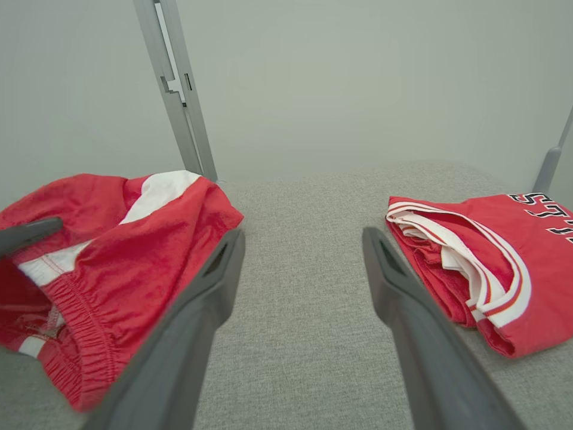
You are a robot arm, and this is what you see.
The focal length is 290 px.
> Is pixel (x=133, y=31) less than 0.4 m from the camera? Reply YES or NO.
NO
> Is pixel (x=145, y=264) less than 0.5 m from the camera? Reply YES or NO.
YES
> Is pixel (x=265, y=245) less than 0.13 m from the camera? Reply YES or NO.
NO
